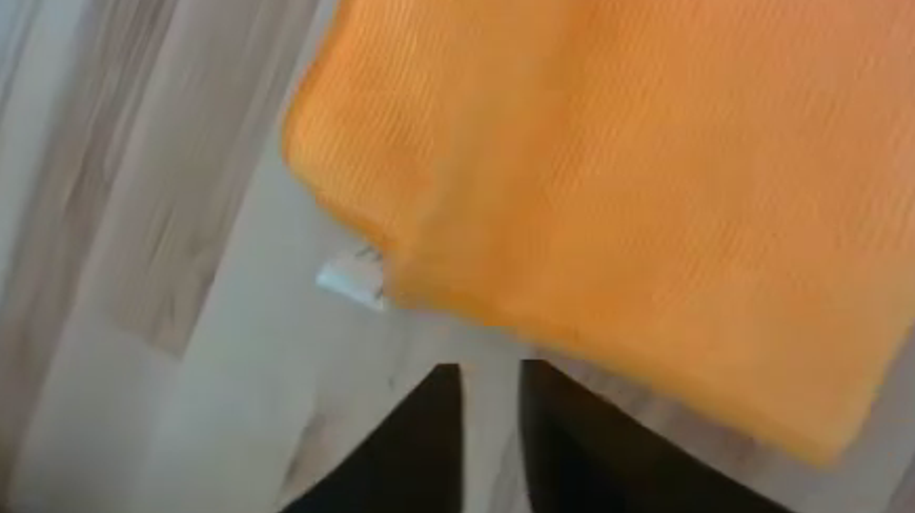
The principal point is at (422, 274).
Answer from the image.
**Question:** How far is the white care tag from the closed-fingertip point along each camera axis (x right, y up, z forward)? Report x, y, z in centimetres, measured from the fingertips.
**Answer:** (-2.9, 2.0, 8.1)

